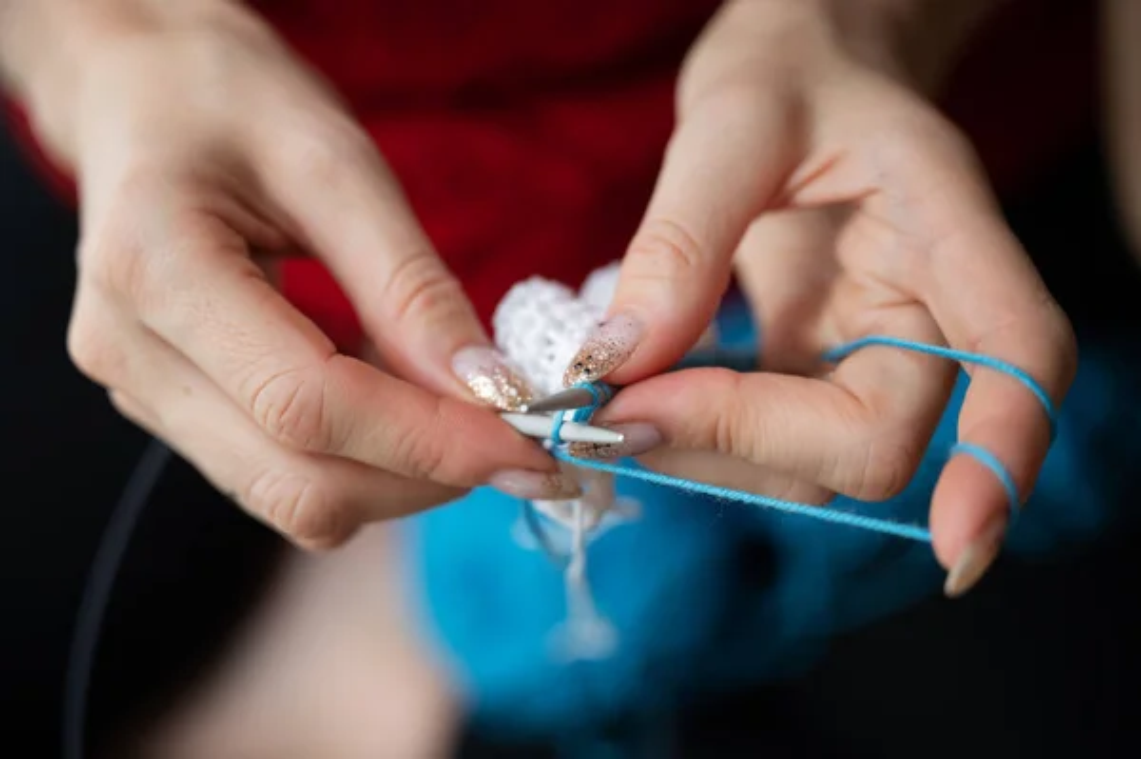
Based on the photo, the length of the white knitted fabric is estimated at 12.5 cm.
